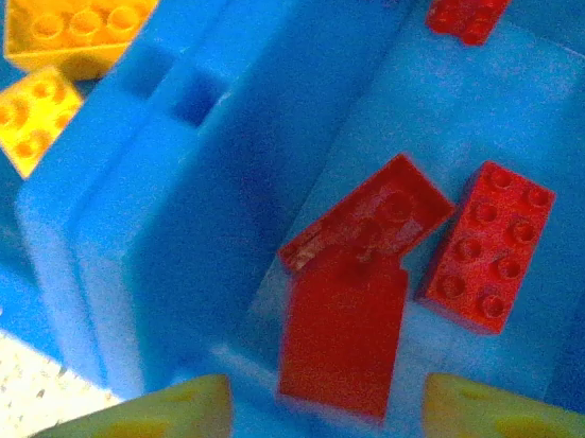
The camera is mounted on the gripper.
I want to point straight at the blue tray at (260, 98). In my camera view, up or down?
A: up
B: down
A
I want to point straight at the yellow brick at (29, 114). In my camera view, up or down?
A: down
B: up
B
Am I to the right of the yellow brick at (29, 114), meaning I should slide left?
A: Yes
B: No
A
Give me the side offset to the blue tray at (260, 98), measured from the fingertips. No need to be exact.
left by 14 millimeters
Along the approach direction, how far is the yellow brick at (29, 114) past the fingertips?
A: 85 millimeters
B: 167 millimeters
A
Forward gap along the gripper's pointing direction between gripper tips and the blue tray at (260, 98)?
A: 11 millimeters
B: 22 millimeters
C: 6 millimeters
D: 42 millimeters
B
